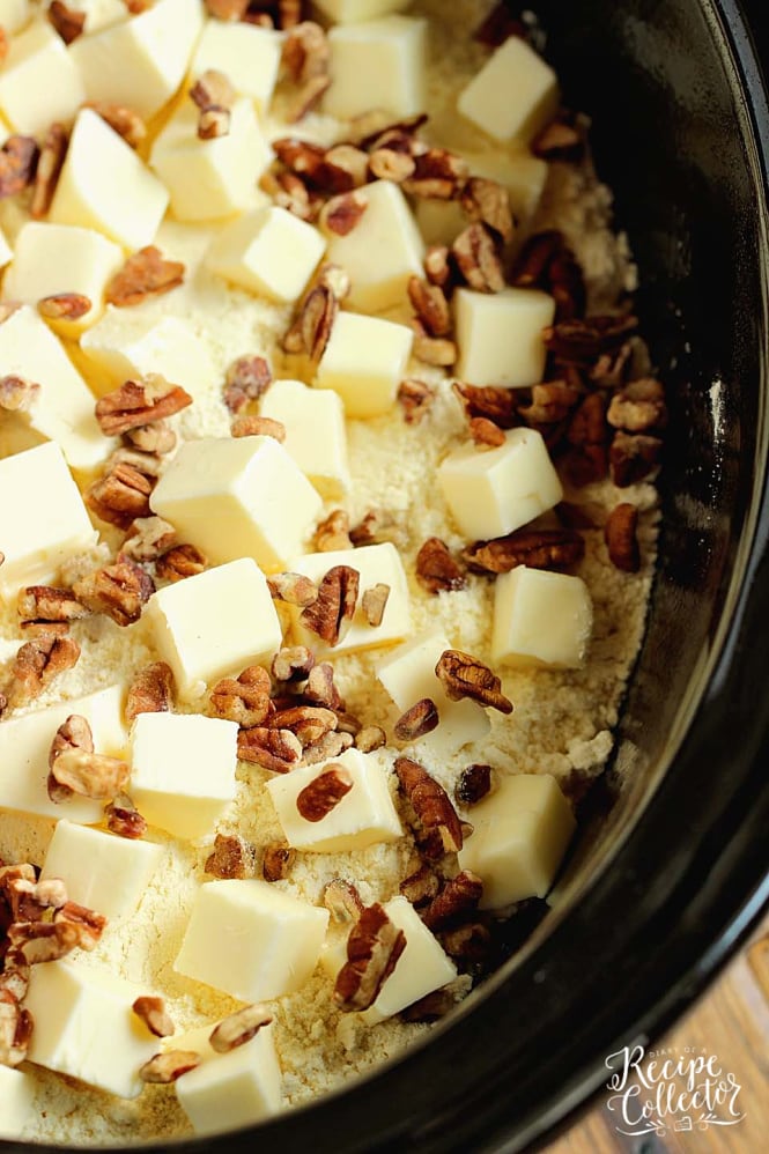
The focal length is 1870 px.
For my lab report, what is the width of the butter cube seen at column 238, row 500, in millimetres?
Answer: 20mm.
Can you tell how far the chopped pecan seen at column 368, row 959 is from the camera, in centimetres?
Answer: 25.5cm.
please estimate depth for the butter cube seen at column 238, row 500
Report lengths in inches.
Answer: 11.0in.
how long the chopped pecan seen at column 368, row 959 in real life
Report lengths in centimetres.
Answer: 1.4cm.
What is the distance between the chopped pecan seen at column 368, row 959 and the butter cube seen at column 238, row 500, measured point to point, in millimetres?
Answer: 71mm.
